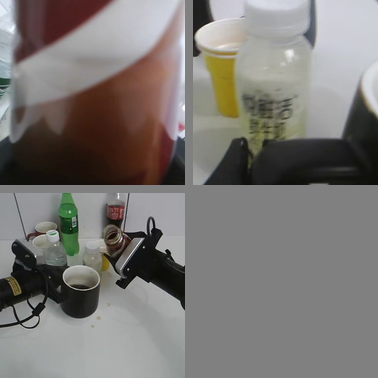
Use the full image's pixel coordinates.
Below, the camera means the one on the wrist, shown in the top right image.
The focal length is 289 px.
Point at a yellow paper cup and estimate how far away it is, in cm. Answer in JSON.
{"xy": [221, 66], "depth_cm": 26.4}
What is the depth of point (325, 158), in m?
0.072
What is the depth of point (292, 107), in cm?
18.7
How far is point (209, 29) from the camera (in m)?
0.290
